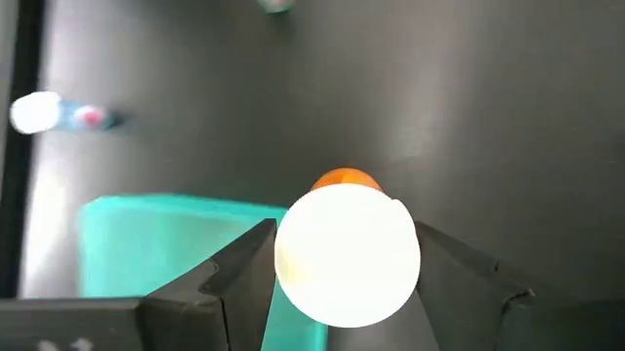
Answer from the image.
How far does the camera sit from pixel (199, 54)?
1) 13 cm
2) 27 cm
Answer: 2) 27 cm
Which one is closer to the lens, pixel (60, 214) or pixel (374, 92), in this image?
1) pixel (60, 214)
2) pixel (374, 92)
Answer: 2) pixel (374, 92)
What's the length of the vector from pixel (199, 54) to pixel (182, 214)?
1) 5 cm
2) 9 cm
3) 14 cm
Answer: 3) 14 cm
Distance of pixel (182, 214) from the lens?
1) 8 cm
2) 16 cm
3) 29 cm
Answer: 3) 29 cm
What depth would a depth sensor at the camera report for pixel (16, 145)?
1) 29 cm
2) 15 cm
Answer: 1) 29 cm
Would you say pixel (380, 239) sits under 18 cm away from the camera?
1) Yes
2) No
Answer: 1) Yes
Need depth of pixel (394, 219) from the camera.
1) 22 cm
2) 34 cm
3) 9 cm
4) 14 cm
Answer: 3) 9 cm
